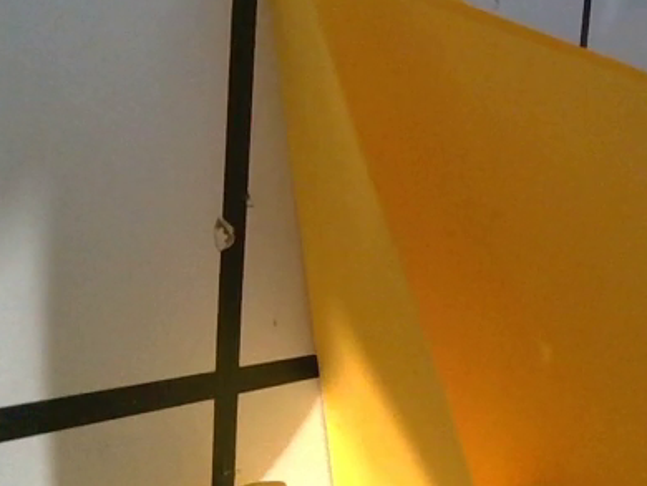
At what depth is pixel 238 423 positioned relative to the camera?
9.6cm

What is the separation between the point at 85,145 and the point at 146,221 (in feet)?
0.038

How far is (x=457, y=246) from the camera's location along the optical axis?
0.115 metres

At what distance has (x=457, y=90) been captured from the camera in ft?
0.377

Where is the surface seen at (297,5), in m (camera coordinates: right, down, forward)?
(-0.003, -0.032, 0.090)

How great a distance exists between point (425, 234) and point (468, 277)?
12 millimetres

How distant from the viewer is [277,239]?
0.320ft

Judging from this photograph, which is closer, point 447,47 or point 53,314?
point 53,314

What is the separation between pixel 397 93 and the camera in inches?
4.29

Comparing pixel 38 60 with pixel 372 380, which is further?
pixel 372 380

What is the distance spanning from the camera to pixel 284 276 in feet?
0.326

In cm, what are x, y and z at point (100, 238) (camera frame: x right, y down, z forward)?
(-2.6, 0.0, 8.0)

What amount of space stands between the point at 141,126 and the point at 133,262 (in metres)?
0.016

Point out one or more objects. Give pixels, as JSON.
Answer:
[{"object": "paper plane", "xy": [576, 256]}]

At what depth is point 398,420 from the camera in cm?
9.3

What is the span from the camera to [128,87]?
0.080 metres

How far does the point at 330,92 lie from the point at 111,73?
0.028 metres
